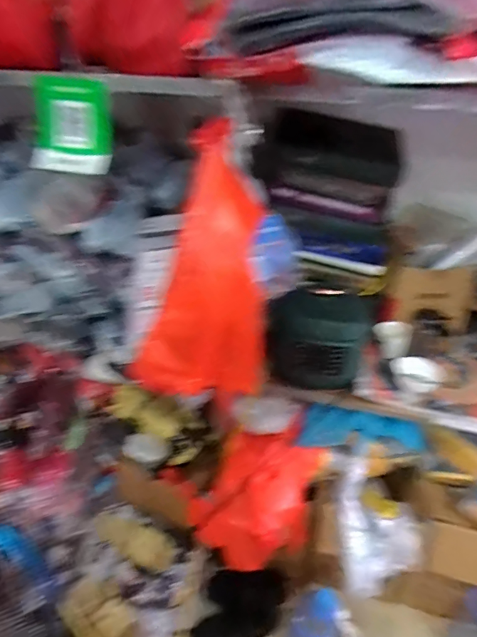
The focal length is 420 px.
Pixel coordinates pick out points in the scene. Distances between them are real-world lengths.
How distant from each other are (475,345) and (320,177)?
25.60 inches

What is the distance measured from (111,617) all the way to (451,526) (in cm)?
90.9

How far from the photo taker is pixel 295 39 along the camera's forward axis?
608 millimetres

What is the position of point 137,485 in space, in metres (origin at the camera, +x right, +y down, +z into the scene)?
(-0.308, 0.507, 1.270)

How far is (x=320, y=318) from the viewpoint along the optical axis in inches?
38.78

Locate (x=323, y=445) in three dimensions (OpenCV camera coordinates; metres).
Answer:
(0.222, 0.331, 1.090)

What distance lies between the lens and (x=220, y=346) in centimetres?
78.3

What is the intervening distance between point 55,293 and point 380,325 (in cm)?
89.1

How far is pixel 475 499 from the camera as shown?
1079mm

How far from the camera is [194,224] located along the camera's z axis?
31.61 inches

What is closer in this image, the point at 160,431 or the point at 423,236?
the point at 423,236

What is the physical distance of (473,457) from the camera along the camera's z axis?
113.7cm

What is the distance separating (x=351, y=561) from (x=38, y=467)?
3.321 feet

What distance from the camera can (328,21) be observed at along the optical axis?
2.005 feet

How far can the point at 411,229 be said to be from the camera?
115.5cm

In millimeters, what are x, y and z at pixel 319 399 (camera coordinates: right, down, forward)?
(208, 208, 1076)

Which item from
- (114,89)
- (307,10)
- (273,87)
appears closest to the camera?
(307,10)

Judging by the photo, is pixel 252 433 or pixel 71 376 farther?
pixel 71 376

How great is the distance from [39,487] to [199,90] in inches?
49.85

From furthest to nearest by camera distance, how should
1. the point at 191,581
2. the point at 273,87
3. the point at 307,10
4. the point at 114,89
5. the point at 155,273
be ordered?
the point at 191,581 → the point at 155,273 → the point at 114,89 → the point at 273,87 → the point at 307,10

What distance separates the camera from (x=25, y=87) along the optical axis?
37.73 inches

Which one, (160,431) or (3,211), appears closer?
(3,211)

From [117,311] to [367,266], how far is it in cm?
70.8
